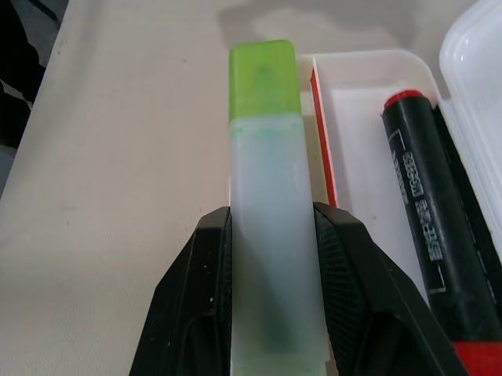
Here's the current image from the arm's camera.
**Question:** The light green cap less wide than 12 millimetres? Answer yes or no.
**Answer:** No.

